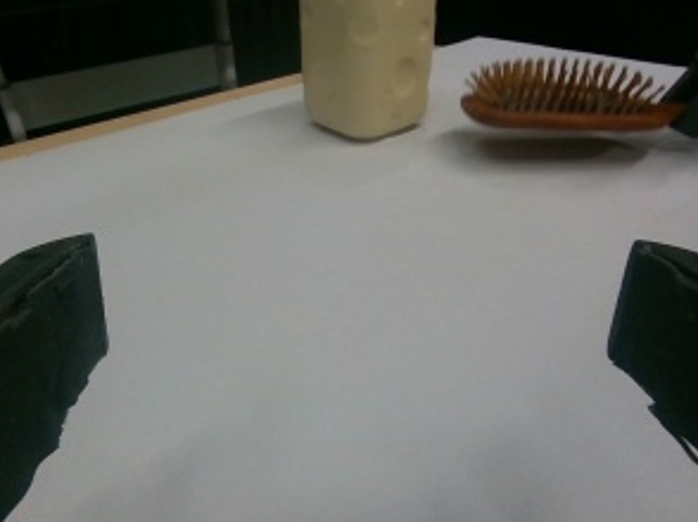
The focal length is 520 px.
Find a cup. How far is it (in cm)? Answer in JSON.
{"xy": [369, 8], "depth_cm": 34.8}
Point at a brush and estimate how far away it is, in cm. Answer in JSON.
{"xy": [530, 93], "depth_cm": 37.3}
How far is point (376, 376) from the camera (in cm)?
20.1
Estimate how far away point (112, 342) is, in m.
0.220
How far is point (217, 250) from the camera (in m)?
0.282
